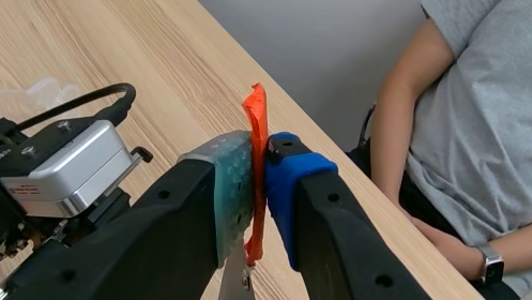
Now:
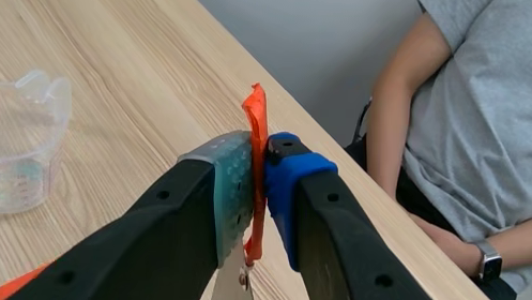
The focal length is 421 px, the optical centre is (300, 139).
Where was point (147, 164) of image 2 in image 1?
[151, 166]
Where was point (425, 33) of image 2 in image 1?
[428, 39]
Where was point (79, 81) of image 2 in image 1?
[88, 87]
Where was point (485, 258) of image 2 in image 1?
[487, 262]
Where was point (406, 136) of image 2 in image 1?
[409, 141]
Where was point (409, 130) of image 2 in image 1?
[412, 134]
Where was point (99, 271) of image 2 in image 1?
on the gripper
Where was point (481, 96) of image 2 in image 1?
[483, 101]
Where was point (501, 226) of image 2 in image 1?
[504, 230]
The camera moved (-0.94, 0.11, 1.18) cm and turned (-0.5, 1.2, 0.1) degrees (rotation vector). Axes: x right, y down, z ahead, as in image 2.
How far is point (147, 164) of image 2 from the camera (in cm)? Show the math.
Match in image 1: (151, 166)
Lens distortion: small
Without the rotation = (151, 166) rotated by (0.5, -1.2, -0.1) degrees = (141, 163)
Parallax in x = 141 − 147 = -6 px, too small to triangulate
Estimated depth ≈ 45.3 cm
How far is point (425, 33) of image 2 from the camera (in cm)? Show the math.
Match in image 1: (428, 39)
Lens distortion: small
Without the rotation = (428, 39) rotated by (0.5, -1.2, -0.1) degrees = (419, 36)
Parallax in x = 419 − 425 = -6 px, too small to triangulate
Estimated depth ≈ 79.7 cm
